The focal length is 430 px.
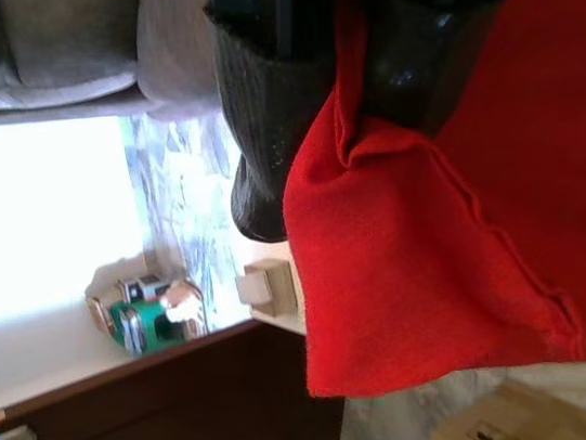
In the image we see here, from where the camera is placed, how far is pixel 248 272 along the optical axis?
0.871m

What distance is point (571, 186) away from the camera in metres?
0.082

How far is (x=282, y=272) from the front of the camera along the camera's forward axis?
2.773 ft

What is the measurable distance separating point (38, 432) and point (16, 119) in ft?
2.102

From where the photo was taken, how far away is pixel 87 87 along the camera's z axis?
0.730 m

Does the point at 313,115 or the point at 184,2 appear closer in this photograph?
the point at 313,115

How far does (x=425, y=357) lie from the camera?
61mm

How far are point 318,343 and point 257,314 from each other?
2.906 ft

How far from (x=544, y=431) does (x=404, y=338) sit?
892 millimetres

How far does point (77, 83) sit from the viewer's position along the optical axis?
2.339 ft

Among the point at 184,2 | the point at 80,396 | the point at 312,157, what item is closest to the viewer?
the point at 312,157

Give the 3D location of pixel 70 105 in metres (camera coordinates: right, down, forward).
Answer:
(-0.426, -0.220, 0.811)

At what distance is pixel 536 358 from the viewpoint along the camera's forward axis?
6.3cm

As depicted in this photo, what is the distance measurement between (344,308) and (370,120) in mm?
26

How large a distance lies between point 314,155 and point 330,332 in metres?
0.026

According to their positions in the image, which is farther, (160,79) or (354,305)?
(160,79)

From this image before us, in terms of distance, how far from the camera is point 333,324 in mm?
62

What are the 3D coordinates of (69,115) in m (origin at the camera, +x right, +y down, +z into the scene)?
(-0.447, -0.210, 0.846)

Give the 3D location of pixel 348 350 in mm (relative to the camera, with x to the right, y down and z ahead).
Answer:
(8, 19, 62)

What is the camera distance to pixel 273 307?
84.7 centimetres

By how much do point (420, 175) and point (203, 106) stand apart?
70.9cm

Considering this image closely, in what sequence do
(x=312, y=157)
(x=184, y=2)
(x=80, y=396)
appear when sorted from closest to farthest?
1. (x=312, y=157)
2. (x=184, y=2)
3. (x=80, y=396)

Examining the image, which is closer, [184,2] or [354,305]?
[354,305]
